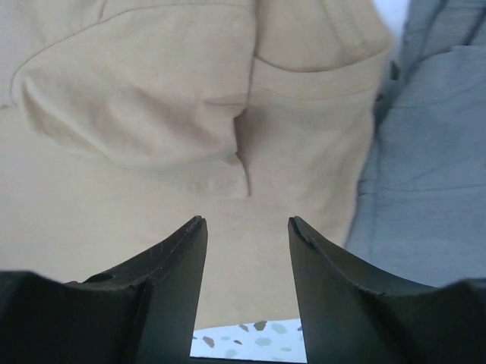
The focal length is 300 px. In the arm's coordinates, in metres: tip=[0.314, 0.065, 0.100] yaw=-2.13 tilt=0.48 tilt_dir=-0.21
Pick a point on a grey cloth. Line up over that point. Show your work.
Grey cloth: pixel (419, 227)
Going straight down, the gripper lands at: (267, 161)
Error right in the picture ~ 0.111 m
Error up in the picture ~ -0.033 m
Picture right, in the arm's axes = (cos(yaw), sin(yaw)) = (cos(-2.13), sin(-2.13)) = (-0.531, -0.848)
Picture up, in the arm's axes = (-sin(yaw), cos(yaw)) = (0.848, -0.531)
Move = error right * picture right + error up * picture up = 0.111 * (-0.531, -0.848) + (-0.033) * (0.848, -0.531) = (-0.087, -0.077) m
Target = tip + move = (0.314, 0.065) + (-0.087, -0.077) = (0.227, -0.012) m
Length of the move = sqrt((-0.087)**2 + (-0.077)**2) = 0.116 m
Lined up before moving (within 0.02 m)? 0.116 >= 0.02, so no
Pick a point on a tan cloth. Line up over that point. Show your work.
Tan cloth: pixel (77, 214)
Going straight down, the gripper lands at: (267, 161)
Error right in the picture ~ -0.184 m
Error up in the picture ~ -0.066 m
Picture right, in the arm's axes = (cos(yaw), sin(yaw)) = (cos(-2.13), sin(-2.13)) = (-0.531, -0.848)
Picture up, in the arm's axes = (-sin(yaw), cos(yaw)) = (0.848, -0.531)
Move = error right * picture right + error up * picture up = -0.184 * (-0.531, -0.848) + (-0.066) * (0.848, -0.531) = (0.042, 0.191) m
Target = tip + move = (0.314, 0.065) + (0.042, 0.191) = (0.356, 0.256) m
Length of the move = sqrt(0.042**2 + 0.191**2) = 0.196 m
Lined up before moving (within 0.02 m)? 0.196 >= 0.02, so no
